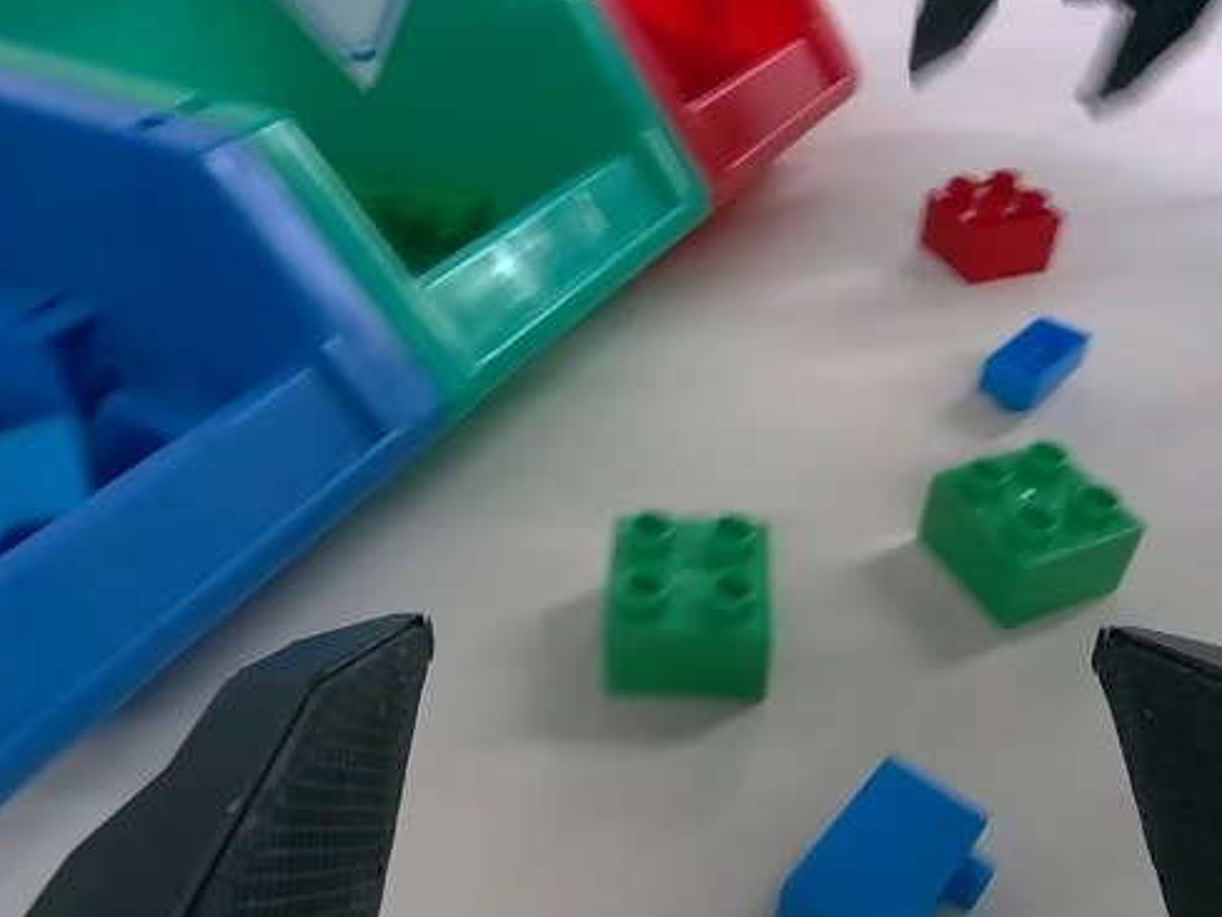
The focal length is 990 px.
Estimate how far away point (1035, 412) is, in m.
0.265
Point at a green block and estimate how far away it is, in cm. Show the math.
Position in the image: (1037, 539)
Endpoints: (968, 463), (1092, 597)
Size in the image = √((1092 − 968)² + (597 − 463)²) = 183 px
Physical size ≈ 4.0 cm
Distance = focal length × physical size / size in the image = 990 × 4.0 / 183 = 21.6 cm
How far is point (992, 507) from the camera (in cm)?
21.3
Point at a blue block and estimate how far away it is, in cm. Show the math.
Position in the image: (860, 900)
Endpoints: (826, 834), (936, 913)
Size in the image = √((936 − 826)² + (913 − 834)²) = 135 px
Physical size ≈ 2.0 cm
Distance = focal length × physical size / size in the image = 990 × 2.0 / 135 = 14.7 cm
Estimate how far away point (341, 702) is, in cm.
7.8
